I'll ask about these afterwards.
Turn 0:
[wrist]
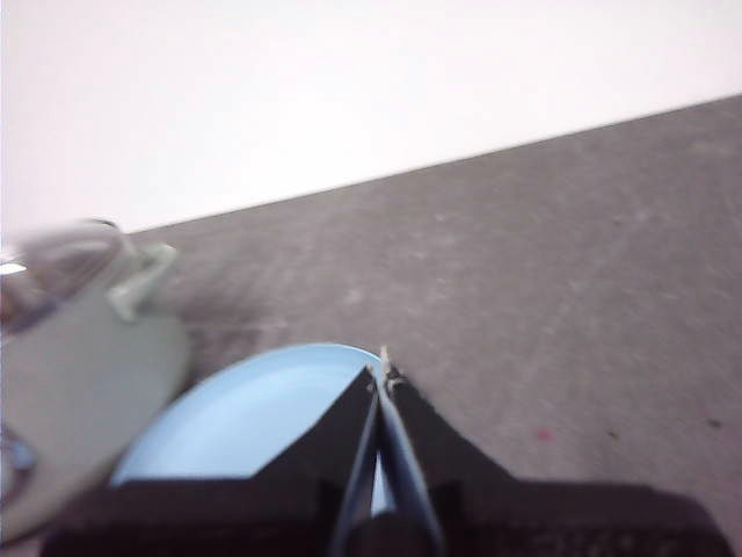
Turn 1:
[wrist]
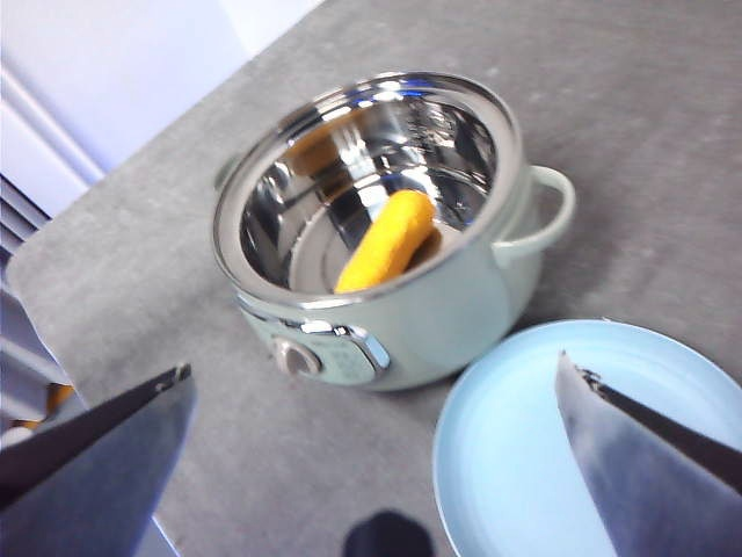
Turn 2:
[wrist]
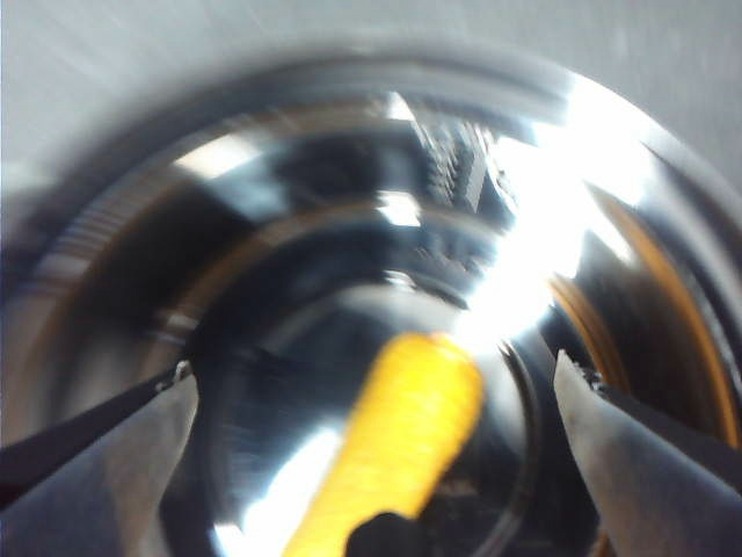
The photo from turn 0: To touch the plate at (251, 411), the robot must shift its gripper 9.6cm to the left, 16.2cm down and 21.2cm forward.
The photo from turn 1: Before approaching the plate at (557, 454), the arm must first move 11.8cm to the right and 16.4cm down.
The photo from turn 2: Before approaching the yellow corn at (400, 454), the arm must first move 0.7cm to the right and 4.4cm down.
